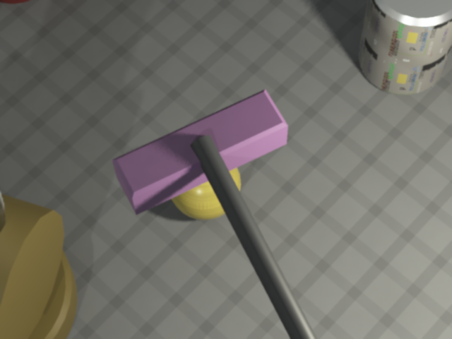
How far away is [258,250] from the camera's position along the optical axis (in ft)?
1.704

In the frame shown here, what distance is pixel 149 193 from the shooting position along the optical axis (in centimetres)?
53.2

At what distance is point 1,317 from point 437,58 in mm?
400

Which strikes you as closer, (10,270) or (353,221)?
(10,270)

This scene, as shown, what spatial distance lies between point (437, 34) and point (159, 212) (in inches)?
10.19

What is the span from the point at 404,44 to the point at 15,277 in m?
0.348

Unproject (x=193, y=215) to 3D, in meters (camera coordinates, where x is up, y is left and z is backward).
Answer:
(-0.035, 0.025, -0.802)

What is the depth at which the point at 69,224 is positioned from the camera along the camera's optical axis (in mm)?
832

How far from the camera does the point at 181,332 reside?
79.0 cm

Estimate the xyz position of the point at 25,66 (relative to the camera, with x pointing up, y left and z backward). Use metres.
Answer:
(0.090, 0.174, -0.899)

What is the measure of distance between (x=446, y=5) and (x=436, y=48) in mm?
42

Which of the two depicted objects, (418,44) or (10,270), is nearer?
(10,270)

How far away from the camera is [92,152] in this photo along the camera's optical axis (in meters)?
0.860

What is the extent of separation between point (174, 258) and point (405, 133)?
0.218m

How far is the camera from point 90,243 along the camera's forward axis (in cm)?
82.4

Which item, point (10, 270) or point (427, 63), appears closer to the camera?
point (10, 270)

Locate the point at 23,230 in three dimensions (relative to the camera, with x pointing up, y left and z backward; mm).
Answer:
(-39, 131, -672)

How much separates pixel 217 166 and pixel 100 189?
330 mm

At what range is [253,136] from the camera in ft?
1.771

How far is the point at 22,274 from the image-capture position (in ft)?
2.231

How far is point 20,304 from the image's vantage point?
69.5cm
